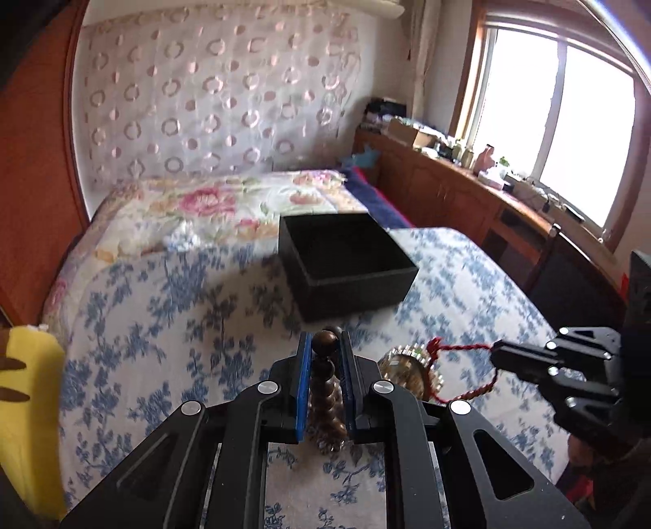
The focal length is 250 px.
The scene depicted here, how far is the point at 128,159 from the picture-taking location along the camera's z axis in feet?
4.38

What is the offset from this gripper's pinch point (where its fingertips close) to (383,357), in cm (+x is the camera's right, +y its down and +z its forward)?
(5.4, 3.8, 8.7)

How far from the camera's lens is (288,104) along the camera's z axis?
1.65 metres

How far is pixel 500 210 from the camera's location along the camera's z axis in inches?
41.96

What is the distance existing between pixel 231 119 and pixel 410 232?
71.62 inches

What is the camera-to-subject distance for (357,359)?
0.10m

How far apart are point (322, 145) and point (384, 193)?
69.3 centimetres

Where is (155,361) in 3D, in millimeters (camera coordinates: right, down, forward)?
(-162, 80, 188)

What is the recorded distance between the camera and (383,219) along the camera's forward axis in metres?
1.09

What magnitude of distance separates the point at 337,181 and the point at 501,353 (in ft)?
4.49

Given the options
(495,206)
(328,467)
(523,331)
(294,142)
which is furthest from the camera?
(294,142)

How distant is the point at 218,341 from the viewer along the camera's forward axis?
221 mm

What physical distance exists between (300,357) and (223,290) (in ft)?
0.66

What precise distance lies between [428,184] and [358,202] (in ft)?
2.13

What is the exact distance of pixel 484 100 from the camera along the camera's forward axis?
1310 mm

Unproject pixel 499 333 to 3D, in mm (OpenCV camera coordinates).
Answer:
(242, 78, 279)

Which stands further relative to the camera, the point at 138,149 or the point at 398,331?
the point at 138,149

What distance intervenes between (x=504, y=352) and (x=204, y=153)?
211.5 cm

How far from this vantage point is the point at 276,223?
91.4cm

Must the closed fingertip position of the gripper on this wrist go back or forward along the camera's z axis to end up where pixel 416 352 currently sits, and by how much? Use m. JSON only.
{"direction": "forward", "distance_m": 0.083}

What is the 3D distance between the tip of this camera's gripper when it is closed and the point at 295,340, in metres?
0.11

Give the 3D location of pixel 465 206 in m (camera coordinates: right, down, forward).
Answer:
(0.829, -0.417, 1.272)

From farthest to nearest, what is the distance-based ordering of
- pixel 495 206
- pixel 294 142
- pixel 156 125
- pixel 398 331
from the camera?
pixel 294 142 > pixel 156 125 > pixel 495 206 > pixel 398 331

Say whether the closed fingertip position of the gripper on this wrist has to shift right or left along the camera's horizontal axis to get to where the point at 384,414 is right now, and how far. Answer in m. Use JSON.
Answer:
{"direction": "right", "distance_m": 0.019}

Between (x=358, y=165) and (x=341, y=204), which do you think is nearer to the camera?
(x=341, y=204)

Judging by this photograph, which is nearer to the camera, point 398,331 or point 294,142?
point 398,331

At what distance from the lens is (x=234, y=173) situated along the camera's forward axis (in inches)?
73.66
